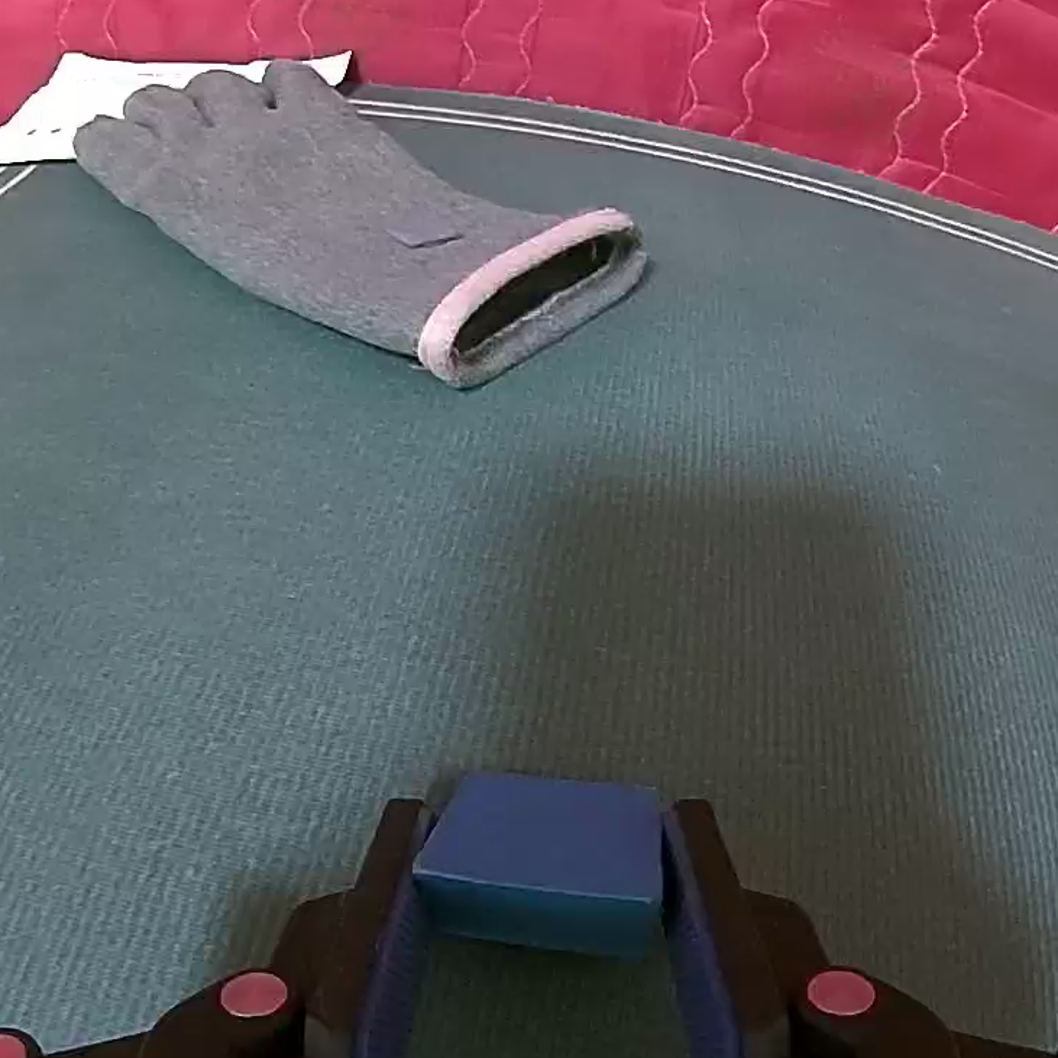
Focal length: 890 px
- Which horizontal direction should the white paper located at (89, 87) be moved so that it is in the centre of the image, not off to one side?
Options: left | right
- right
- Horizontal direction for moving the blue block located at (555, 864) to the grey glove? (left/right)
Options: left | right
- left
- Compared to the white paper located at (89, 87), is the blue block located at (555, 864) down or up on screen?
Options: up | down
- down
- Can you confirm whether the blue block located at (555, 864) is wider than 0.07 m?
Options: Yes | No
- No
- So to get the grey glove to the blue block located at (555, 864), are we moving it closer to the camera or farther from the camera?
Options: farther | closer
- closer
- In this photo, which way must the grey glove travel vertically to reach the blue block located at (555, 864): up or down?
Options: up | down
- down
